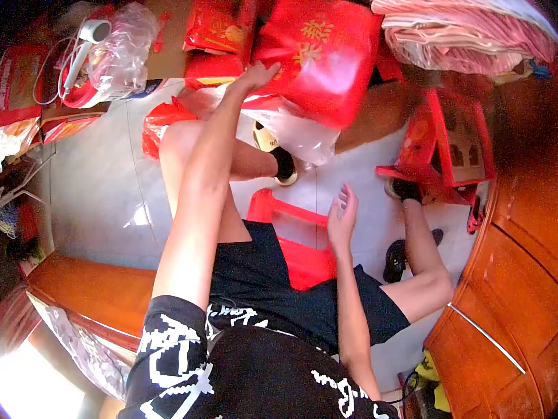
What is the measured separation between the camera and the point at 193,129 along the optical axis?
0.295 m

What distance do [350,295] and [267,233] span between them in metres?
0.246

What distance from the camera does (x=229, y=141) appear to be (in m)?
0.294

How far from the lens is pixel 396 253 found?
913mm

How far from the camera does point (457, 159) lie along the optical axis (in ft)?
1.687

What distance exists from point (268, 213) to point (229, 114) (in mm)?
452

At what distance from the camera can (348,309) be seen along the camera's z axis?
0.422m

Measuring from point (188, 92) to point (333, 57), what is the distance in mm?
563

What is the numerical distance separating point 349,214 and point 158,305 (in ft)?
1.488

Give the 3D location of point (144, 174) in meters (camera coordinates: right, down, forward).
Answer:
(-0.639, -0.172, 0.870)

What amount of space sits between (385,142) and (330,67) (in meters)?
0.488

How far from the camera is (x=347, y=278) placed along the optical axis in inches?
18.15

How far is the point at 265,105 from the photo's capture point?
52.4cm

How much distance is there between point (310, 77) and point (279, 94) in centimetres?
8.3

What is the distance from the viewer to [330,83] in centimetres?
42.4

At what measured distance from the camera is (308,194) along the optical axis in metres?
0.856

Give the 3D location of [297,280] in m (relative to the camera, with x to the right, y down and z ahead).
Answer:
(0.052, 0.198, 0.579)

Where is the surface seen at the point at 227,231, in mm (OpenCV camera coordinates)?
(-103, 44, 420)
